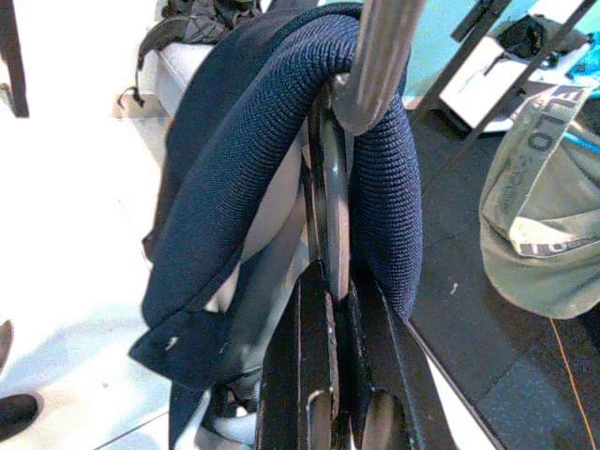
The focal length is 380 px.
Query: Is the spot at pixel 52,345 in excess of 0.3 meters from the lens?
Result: Yes.
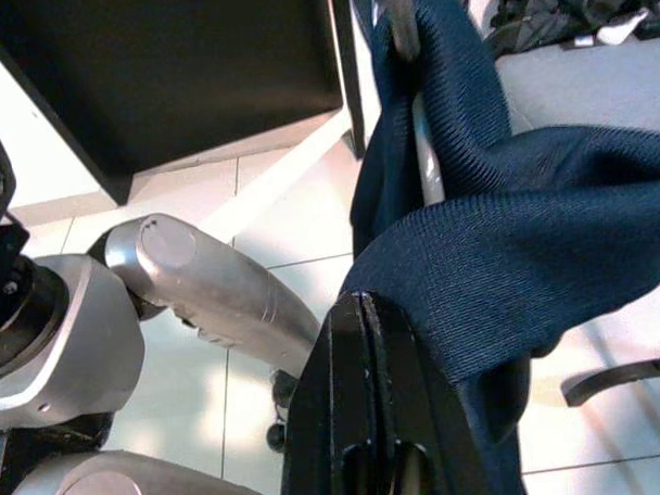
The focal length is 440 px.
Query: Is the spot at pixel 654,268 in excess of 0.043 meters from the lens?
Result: Yes.
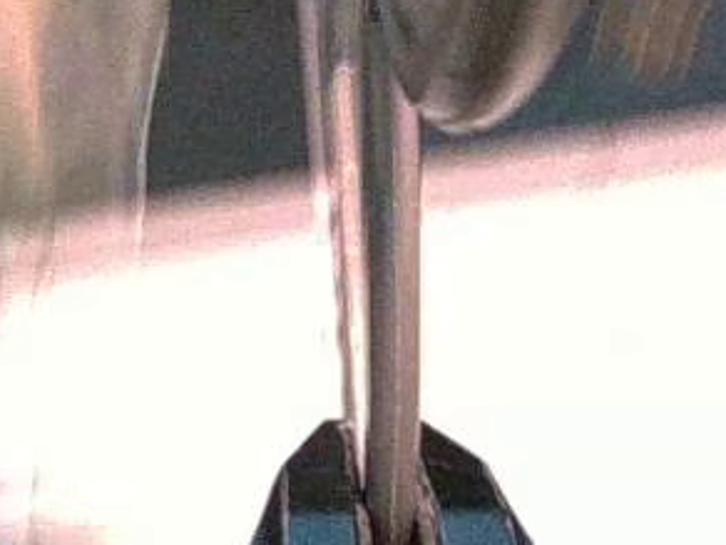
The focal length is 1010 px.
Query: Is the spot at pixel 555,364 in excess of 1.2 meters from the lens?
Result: No.
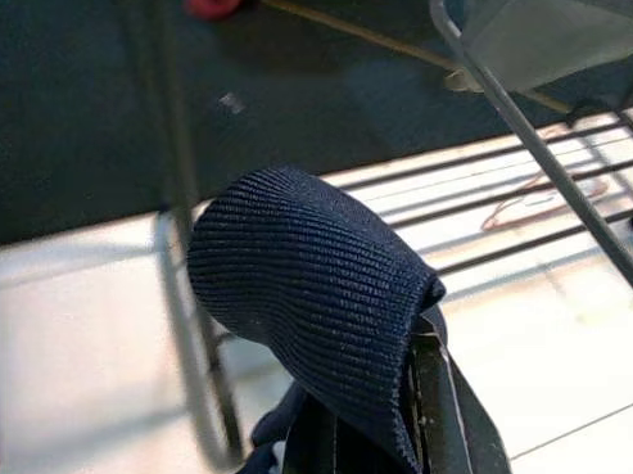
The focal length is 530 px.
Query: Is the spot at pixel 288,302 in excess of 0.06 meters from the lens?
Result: Yes.
